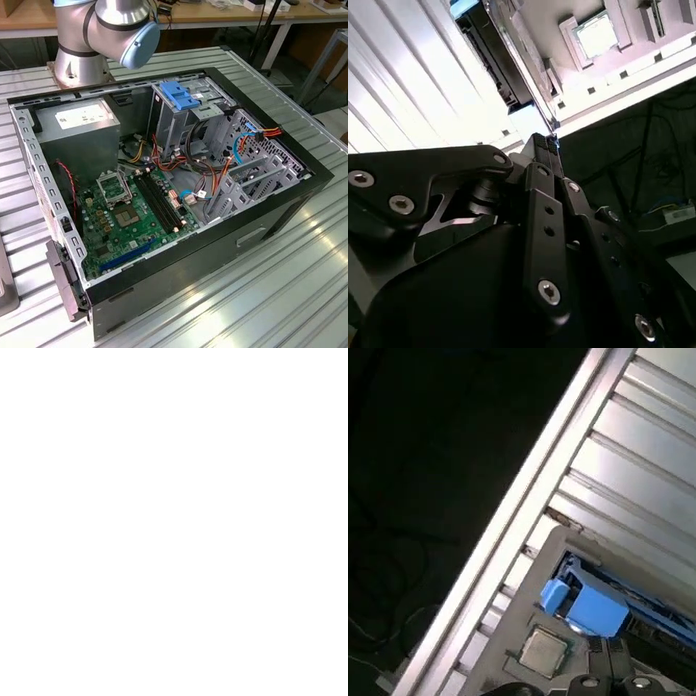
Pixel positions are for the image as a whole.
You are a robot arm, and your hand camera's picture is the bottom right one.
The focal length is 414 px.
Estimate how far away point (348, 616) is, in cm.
119.3
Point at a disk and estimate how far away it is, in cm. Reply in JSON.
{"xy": [599, 609], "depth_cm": 20.8}
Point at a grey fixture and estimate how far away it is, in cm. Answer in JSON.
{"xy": [504, 657], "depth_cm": 34.6}
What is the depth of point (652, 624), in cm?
21.7
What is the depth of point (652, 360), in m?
0.376
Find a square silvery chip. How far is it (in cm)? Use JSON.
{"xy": [542, 650], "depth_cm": 34.3}
